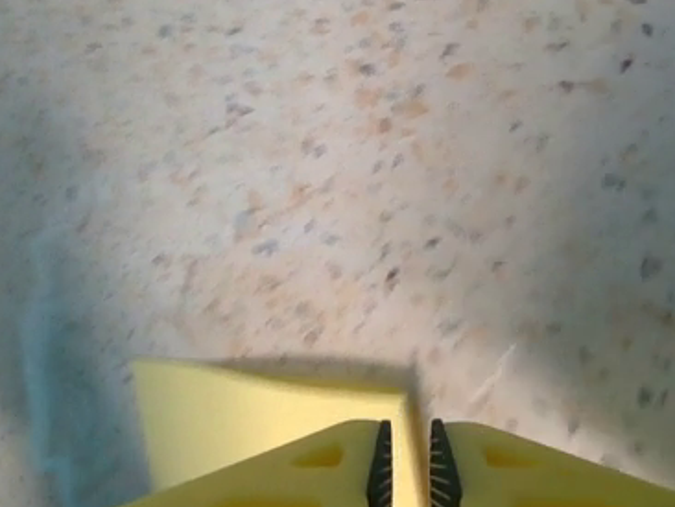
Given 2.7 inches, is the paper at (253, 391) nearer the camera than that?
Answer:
no
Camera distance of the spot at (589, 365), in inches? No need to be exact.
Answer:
4
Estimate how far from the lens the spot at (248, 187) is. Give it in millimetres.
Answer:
144
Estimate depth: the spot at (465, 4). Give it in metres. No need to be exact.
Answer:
0.10
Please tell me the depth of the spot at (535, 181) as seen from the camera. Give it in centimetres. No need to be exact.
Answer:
10
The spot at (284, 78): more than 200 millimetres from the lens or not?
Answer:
no
